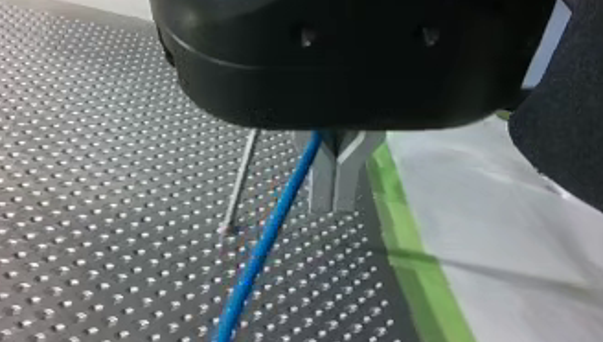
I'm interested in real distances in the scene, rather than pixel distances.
point 513,324 to point 6,199 straight line: 434 mm
point 344,258 ↔ point 318,331 distance: 95 mm
camera range to point 513,324: 491 mm
distance camera to point 344,258: 496 mm
depth reading for point 177,160: 550 mm
measured distance point 192,212 to point 177,160: 81 mm
point 192,212 camera depth: 490 mm
